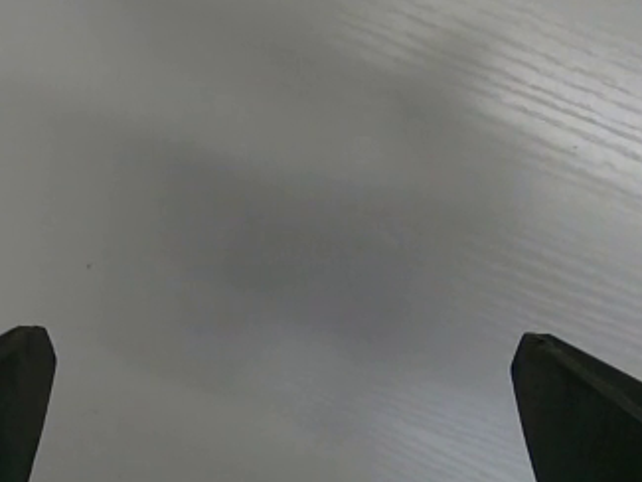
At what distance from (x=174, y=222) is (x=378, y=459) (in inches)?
4.56

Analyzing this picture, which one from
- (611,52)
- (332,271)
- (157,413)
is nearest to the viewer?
(611,52)

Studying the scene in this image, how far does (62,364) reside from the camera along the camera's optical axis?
0.302m

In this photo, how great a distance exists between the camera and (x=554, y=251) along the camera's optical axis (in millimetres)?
266

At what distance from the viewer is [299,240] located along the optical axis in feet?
0.912

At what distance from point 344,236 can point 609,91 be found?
0.325ft

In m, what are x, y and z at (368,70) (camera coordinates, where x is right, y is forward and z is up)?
(0.016, 0.263, 0.058)

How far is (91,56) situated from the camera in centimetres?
27.6

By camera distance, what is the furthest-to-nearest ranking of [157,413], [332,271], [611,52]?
[157,413]
[332,271]
[611,52]

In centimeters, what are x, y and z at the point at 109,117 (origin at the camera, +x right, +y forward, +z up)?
(-7.7, 28.0, 4.5)

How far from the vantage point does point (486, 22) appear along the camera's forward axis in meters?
0.255

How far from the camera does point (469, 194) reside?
0.266 metres

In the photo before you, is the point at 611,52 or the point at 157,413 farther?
the point at 157,413

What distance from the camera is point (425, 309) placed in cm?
27.6

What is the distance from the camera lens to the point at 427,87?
0.262 m

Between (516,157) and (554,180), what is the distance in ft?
0.048

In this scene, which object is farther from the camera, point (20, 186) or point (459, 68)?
point (20, 186)

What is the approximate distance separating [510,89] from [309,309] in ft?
0.338

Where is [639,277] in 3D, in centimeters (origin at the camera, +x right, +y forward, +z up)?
(10.6, 26.3, -1.2)

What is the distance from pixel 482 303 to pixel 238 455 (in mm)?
110

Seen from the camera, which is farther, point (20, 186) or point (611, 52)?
point (20, 186)

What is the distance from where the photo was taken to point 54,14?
0.275 meters

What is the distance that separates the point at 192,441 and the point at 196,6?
0.162 meters
